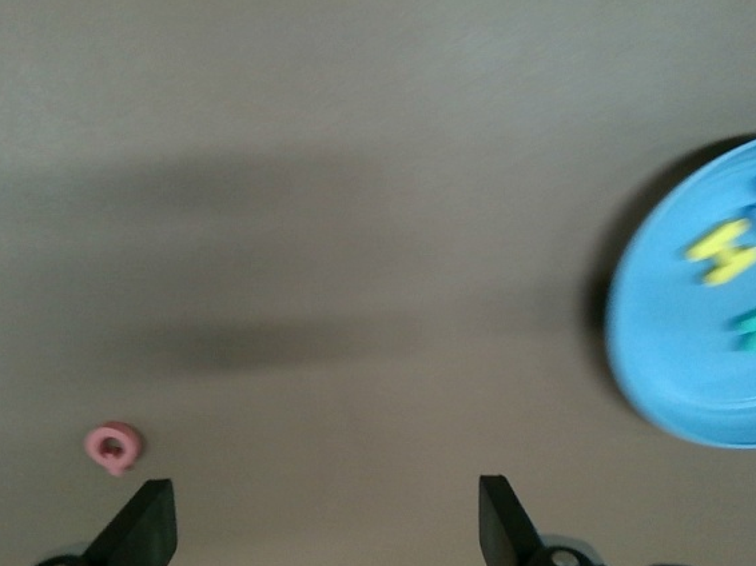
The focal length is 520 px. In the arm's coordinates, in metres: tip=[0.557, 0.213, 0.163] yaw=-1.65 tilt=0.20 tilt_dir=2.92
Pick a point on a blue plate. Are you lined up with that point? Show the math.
Blue plate: at (696, 321)
Spot straight below the gripper: (349, 308)
Gap right in the picture ~ 0.218 m
Gap up in the picture ~ -0.009 m
Picture right, in the arm's axes = (cos(yaw), sin(yaw)) = (cos(-1.65), sin(-1.65)) = (-0.079, -0.997)
Picture up, in the arm's axes = (-sin(yaw), cos(yaw)) = (0.997, -0.079)
Move = gap right * picture right + gap up * picture up = 0.218 * (-0.079, -0.997) + (-0.009) * (0.997, -0.079) = (-0.026, -0.217) m
Target = tip + move = (0.557, 0.213) + (-0.026, -0.217) = (0.531, -0.004) m
Length of the move = sqrt((-0.026)**2 + (-0.217)**2) = 0.219 m
Lined up (within 0.02 m)? 0.219 >= 0.02, so no
